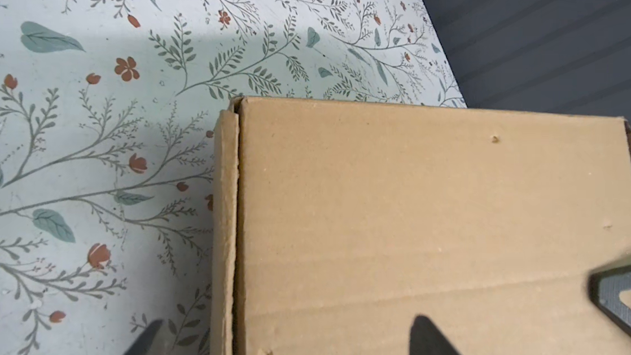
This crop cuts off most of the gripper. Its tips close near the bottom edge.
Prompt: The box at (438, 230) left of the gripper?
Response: nope

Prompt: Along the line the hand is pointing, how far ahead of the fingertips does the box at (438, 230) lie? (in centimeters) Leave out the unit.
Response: 9.2

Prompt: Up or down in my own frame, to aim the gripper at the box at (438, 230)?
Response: down

